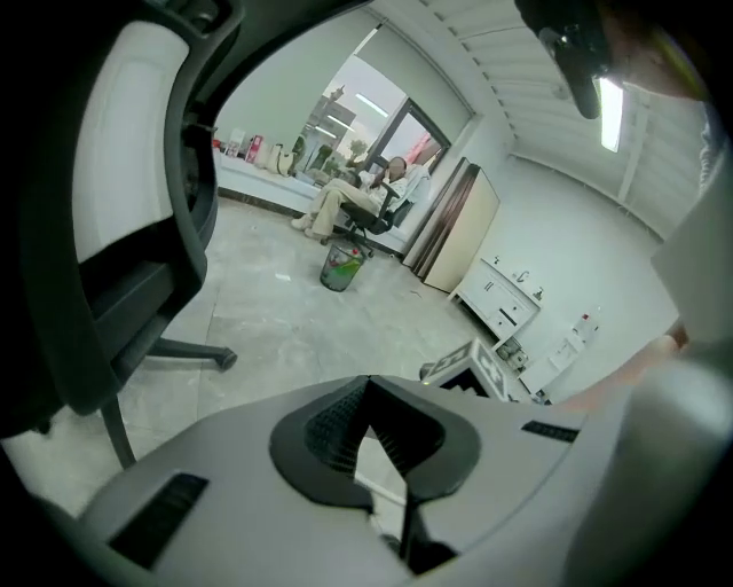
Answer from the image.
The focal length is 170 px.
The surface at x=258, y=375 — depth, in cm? Roughly 47.4 cm.
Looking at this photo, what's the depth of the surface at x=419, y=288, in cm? I'd say 212.5 cm.
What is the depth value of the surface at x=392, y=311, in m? Roughly 1.282 m from the viewpoint.
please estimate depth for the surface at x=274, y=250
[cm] Depth: 107.0 cm.
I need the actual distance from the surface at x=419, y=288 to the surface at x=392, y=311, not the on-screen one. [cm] Best guess: 98.8 cm.
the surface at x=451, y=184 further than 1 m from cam yes
